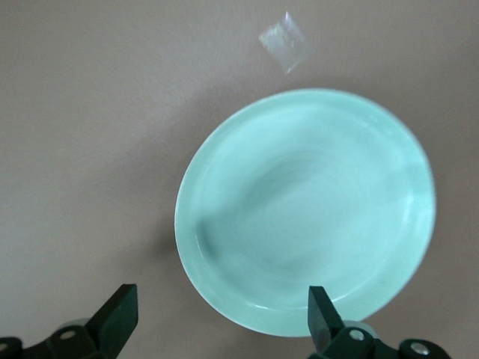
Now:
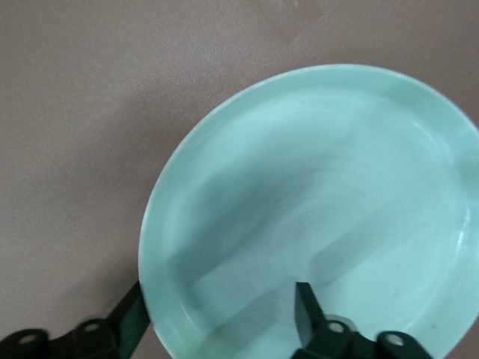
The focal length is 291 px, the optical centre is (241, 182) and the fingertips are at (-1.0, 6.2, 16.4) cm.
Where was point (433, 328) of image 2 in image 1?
[383, 283]
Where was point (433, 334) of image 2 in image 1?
[382, 287]
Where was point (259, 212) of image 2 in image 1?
[257, 186]
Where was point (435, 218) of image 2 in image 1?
[385, 200]
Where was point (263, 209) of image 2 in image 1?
[260, 184]
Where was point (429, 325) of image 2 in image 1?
[381, 281]
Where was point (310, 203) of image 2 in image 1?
[296, 184]
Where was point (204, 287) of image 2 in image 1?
[219, 242]
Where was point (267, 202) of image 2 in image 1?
[265, 181]
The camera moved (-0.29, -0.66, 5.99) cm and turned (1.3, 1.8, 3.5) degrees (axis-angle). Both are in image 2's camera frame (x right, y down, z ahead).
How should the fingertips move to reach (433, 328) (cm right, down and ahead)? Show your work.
In image 1: (383, 283)
Lens distortion: small
With the camera's turn undone = (383, 283) rotated by (-1.3, -1.8, -3.5) degrees = (379, 280)
Disparity in x = 379 - 433 = -54 px
Pixels from centre = 379 - 241 = 138 px
Depth = (focal length × move right - pixels from centre × move ahead) / disparity = (291 × (-0.29) - 138 × 5.99) / (-54) = (-84.39 - 826.62) / (-54) = -911.01 / (-54) = 16.9 cm
Right of the camera ≈ 11.3 cm
Down from the camera ≈ 8.6 cm
From the fingertips = (right, down, depth) - fingertips = (11.3, 8.6, 16.9) - (-1.0, 6.2, 16.4) = (12.3, 2.4, 0.5) cm
Would the fingertips close on that exact spot? no
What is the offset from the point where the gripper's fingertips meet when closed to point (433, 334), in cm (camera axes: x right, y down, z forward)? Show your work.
In image 1: (382, 287)
Lens distortion: small
With the camera's turn undone = (382, 287) rotated by (-1.3, -1.8, -3.5) degrees = (378, 284)
Disparity in x = 378 - 433 = -55 px
Pixels from centre = 378 - 241 = 137 px
Depth = (focal length × move right - pixels from centre × move ahead) / disparity = (291 × (-0.29) - 137 × 5.99) / (-55) = (-84.39 - 820.63) / (-55) = -905.02 / (-55) = 16.5 cm
Right of the camera = (x - centre x) × depth / focal length = (433 - 241) × 16.5 / 291 = 10.9 cm
Down from the camera = (y - centre y) × depth / focal length = (334 - 182) × 16.5 / 291 = 8.6 cm
From the fingertips = (right, down, depth) - fingertips = (10.9, 8.6, 16.5) - (-1.0, 6.2, 16.4) = (11.9, 2.4, 0.1) cm
Would the fingertips close on that exact spot? no
